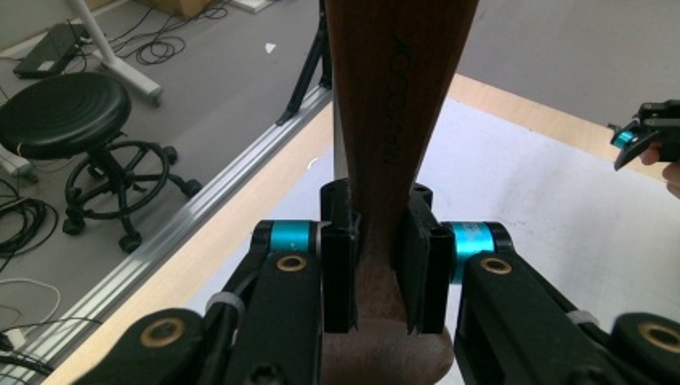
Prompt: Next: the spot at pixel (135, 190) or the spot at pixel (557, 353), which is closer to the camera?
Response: the spot at pixel (557, 353)

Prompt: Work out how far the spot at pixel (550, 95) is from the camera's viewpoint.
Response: 5.3 ft

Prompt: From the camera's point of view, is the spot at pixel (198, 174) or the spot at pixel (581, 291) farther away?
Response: the spot at pixel (198, 174)

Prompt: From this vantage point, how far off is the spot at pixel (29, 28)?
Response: 4.7 ft

